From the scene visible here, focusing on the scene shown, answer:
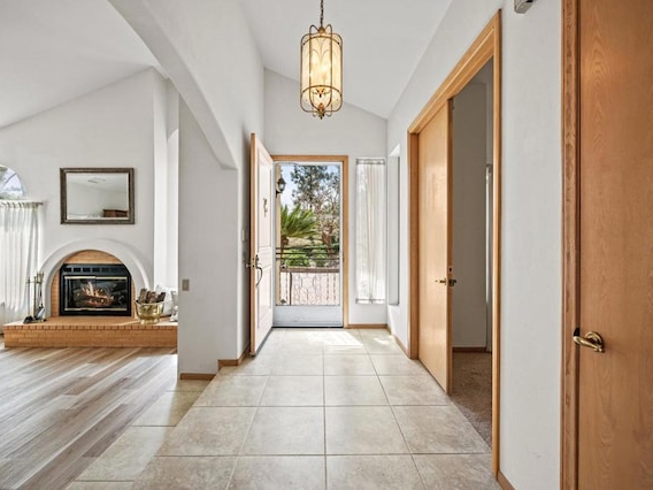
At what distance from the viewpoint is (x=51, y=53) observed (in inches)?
173

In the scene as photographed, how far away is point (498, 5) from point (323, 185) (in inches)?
247

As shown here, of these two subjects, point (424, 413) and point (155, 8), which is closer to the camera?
point (155, 8)

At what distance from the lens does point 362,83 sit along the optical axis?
4.43 meters

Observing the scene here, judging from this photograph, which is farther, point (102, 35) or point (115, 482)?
point (102, 35)

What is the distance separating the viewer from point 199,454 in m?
2.12

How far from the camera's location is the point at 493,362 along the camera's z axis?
2.00 metres

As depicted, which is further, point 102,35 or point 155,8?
point 102,35

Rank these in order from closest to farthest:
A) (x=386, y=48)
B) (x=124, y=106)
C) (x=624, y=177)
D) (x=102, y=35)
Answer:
(x=624, y=177) → (x=386, y=48) → (x=102, y=35) → (x=124, y=106)

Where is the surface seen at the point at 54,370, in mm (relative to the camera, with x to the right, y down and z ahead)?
(-2839, 1314, 4016)

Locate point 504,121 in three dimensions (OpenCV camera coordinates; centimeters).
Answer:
(88, -61, 191)

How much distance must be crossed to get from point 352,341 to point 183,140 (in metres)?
2.81

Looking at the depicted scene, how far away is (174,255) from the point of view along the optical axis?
5.71m

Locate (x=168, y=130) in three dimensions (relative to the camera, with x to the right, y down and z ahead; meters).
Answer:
(-2.39, -1.73, 5.81)

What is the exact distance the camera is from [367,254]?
5.11 metres

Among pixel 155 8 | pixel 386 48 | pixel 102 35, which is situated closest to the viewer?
pixel 155 8

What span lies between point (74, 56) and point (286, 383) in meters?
4.54

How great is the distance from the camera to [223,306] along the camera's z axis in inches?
142

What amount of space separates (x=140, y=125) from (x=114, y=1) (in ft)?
13.8

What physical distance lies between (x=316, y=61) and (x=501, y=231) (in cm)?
162

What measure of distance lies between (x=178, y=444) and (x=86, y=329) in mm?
3524

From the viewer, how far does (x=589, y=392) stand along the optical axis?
1258 millimetres

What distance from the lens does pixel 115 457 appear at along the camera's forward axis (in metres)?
2.26
